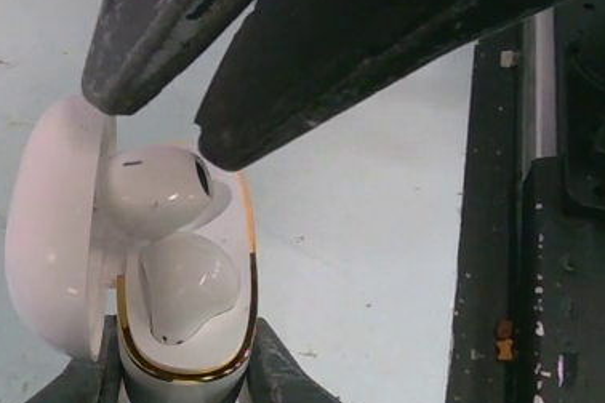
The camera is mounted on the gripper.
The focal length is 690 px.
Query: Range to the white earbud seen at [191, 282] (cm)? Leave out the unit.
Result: 10.6
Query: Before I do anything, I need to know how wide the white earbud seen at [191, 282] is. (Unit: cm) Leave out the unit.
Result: 1.5
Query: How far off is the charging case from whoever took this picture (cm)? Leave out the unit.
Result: 9.7
